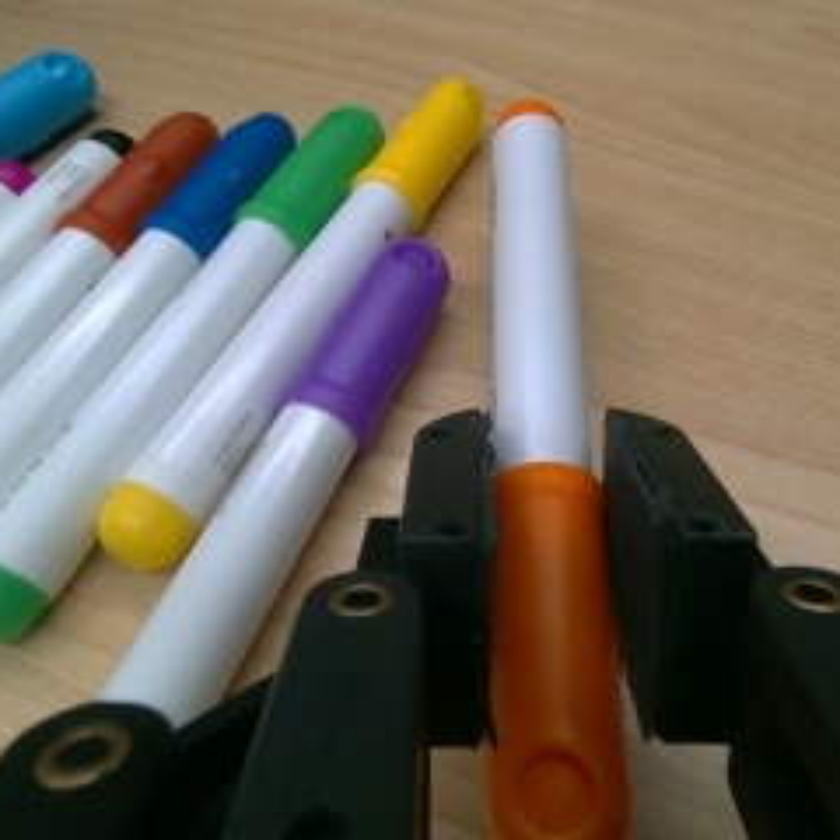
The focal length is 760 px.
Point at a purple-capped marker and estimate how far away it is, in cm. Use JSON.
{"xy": [187, 652], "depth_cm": 10.8}
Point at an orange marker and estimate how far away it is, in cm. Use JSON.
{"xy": [558, 761], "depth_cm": 7.3}
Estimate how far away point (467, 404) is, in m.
0.148
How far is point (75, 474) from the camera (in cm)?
12.3
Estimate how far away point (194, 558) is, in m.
0.118
